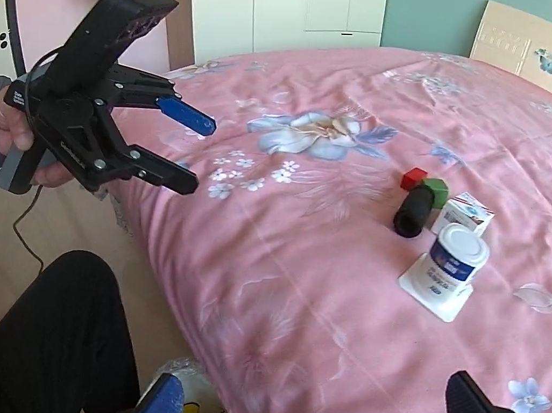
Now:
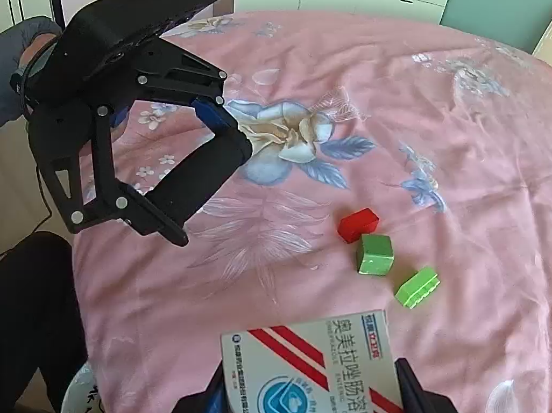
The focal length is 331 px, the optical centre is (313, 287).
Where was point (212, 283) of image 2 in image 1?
[330, 223]
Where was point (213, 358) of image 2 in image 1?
[359, 269]
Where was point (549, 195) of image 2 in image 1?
[527, 153]
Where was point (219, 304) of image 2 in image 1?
[344, 234]
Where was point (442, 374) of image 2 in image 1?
[517, 262]
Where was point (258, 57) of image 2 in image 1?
[265, 85]
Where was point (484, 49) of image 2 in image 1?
[431, 60]
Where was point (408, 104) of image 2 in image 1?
[402, 105]
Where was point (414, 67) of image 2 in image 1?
[389, 81]
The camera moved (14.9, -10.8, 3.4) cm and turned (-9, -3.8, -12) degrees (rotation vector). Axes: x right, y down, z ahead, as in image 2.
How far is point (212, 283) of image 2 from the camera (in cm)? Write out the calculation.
Match in image 1: (330, 223)
Lens distortion: small
Without the rotation = (330, 223) rotated by (9, 3.8, 12) degrees = (372, 174)
Disparity in x = 372 − 212 = 160 px
Pixels from centre = 372 − 313 = 59 px
Depth = (focal length × move right − pixels from centre × move ahead) ÷ disparity = (331 × 14.9 − 59 × 3.4) ÷ 160 = (4931.9 − 200.6) ÷ 160 = 4731.3 ÷ 160 = 29.6 cm
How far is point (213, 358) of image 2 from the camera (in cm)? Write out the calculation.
Match in image 1: (359, 269)
Lens distortion: small
Without the rotation = (359, 269) rotated by (9, 3.8, 12) degrees = (391, 229)
Disparity in x = 391 − 213 = 178 px
Pixels from centre = 391 − 313 = 78 px
Depth = (focal length × move right − pixels from centre × move ahead) ÷ disparity = (331 × 14.9 − 78 × 3.4) ÷ 178 = (4931.9 − 265.2) ÷ 178 = 4666.7 ÷ 178 = 26.2 cm
